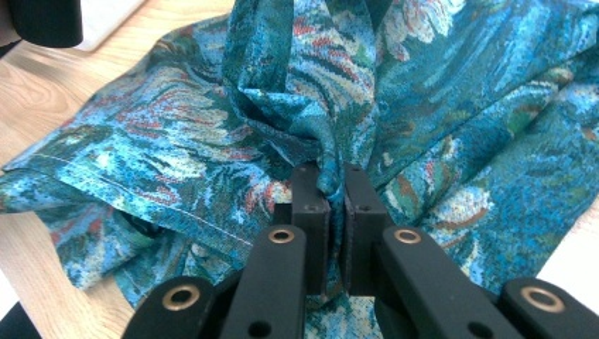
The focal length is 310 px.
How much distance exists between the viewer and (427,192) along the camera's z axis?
0.098 m

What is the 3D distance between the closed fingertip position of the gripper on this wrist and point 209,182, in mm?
42

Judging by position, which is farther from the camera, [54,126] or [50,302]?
[54,126]

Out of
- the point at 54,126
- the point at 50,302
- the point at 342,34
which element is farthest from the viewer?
the point at 54,126

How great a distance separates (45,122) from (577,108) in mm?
335

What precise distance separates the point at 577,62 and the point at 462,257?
8.1 cm

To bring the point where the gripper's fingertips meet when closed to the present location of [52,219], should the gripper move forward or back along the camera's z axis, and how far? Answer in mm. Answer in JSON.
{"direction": "forward", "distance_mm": 51}

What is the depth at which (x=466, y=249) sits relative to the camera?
87 mm

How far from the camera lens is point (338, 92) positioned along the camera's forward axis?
104mm

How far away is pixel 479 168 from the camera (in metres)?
0.101

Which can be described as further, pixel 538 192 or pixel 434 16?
pixel 434 16

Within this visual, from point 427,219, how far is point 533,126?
48 millimetres

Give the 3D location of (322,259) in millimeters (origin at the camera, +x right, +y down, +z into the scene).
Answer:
(6, 23, 78)

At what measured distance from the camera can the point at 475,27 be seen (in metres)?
0.119

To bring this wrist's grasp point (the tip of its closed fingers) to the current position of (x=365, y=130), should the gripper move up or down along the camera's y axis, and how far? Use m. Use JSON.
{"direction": "up", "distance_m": 0.020}

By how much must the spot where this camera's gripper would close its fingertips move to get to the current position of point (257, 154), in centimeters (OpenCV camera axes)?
(-2.5, -1.2, 0.9)

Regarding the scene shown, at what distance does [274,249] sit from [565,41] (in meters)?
0.120

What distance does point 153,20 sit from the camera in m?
0.284

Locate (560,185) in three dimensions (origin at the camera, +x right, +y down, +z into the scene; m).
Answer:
(0.075, 0.005, 0.087)

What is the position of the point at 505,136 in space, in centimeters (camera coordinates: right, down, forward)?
(6.8, -1.1, 10.1)

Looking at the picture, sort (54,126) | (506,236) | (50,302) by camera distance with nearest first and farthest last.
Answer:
(506,236) < (50,302) < (54,126)

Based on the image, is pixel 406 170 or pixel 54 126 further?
pixel 54 126

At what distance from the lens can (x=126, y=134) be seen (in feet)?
0.455

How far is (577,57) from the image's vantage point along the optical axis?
0.105 m

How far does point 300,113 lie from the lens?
97 mm

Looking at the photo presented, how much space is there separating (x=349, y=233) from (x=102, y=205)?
13.3 cm

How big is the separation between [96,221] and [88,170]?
0.137ft
